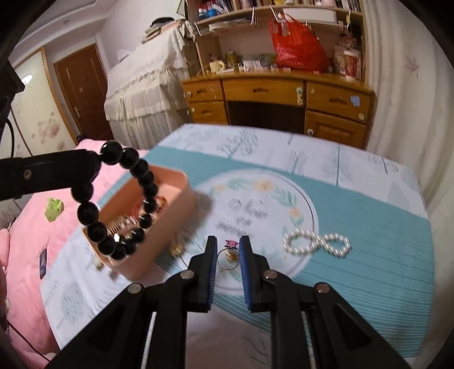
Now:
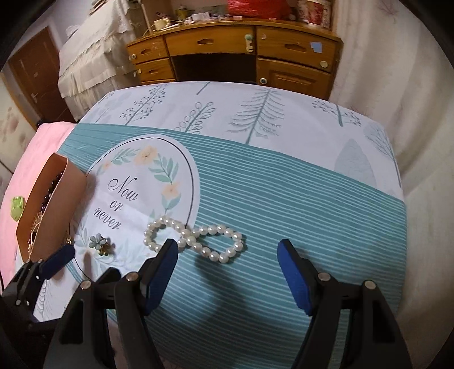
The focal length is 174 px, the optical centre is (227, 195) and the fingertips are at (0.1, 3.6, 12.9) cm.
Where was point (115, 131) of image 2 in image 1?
[217, 161]
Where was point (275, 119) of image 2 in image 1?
[349, 169]
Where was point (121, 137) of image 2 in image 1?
[226, 167]
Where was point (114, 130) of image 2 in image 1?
[216, 160]
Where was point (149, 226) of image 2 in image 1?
[287, 236]
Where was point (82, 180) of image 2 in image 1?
[193, 197]
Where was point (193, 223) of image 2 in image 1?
[317, 234]
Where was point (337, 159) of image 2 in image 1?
[388, 195]
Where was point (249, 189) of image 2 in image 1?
[346, 214]
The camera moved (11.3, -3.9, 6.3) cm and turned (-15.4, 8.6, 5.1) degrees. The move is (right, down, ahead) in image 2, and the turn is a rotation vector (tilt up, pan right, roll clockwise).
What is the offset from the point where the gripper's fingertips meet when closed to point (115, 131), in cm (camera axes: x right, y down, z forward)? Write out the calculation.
Same point in image 1: (217, 161)
Lens distortion: too large to triangulate
Depth ≈ 23.4 cm
Right of the camera ≈ -19.0 cm
Down from the camera ≈ -10.9 cm
Offset = (right, down, depth) − fingertips = (-19.0, -10.9, 23.4) − (0.1, 3.6, 12.9) = (-19.1, -14.5, 10.5) cm
Between the fingers? no
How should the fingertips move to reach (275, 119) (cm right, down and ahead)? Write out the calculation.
Same point in image 1: (349, 169)
Lens distortion: too large to triangulate
Depth ≈ 19.9 cm
Right of the camera ≈ 6.0 cm
Down from the camera ≈ -9.7 cm
Offset = (right, down, depth) − fingertips = (6.0, -9.7, 19.9) − (0.1, 3.6, 12.9) = (5.9, -13.3, 7.0) cm
Between the fingers? no
